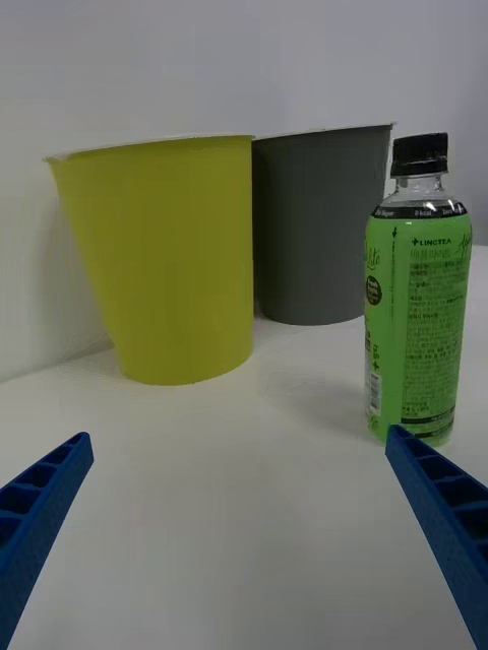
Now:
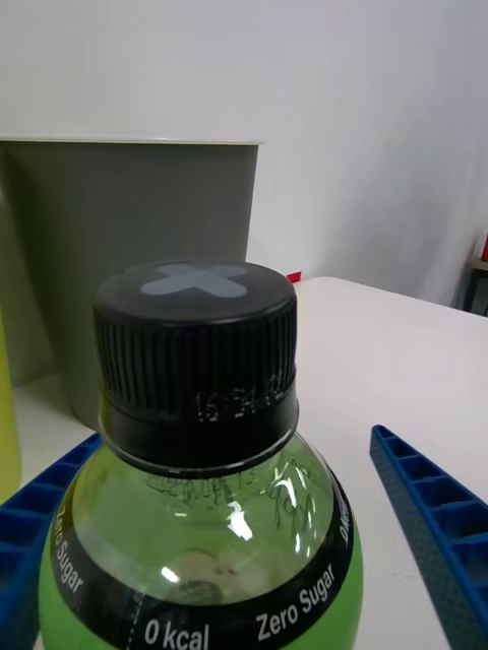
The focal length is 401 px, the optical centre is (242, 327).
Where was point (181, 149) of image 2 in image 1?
[354, 130]
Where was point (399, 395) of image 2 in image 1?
out of view
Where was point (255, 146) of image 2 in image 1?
[390, 125]
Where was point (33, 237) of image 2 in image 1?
[262, 194]
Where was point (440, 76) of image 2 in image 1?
out of view
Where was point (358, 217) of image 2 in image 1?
[465, 188]
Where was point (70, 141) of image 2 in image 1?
[296, 133]
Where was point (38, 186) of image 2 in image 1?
[272, 162]
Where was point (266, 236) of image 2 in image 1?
hidden
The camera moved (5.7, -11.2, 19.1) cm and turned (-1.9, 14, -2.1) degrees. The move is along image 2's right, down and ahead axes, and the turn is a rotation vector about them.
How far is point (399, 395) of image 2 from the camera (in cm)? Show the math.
Match in image 1: out of view, so can't triangulate
Estimated depth ≈ 39.9 cm
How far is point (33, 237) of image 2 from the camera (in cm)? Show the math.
Match in image 1: (262, 194)
Lens distortion: small
Corrected for the turn = (262, 194) rotated by (1.9, -14, 2.1) degrees = (168, 176)
Disparity in x = 168 - 33 = 135 px
Pixels from centre = 168 - 242 = -74 px
Depth = (focal length · move right - pixels from centre · move ahead) / disparity = (401 · 5.7 - (-74) · 19.1) / 135 = (2285.7 - (-1413.4)) / 135 = 3699.1 / 135 = 27.4 cm
